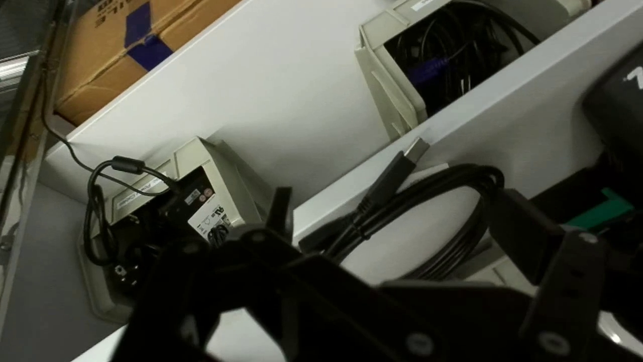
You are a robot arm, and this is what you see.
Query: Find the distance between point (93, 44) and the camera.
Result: About 66.0 cm
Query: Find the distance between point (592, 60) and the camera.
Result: About 20.7 cm
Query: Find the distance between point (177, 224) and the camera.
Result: About 45.6 cm
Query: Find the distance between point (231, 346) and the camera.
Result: About 30.8 cm
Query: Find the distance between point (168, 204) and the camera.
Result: About 45.8 cm
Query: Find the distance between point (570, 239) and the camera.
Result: About 11.5 cm
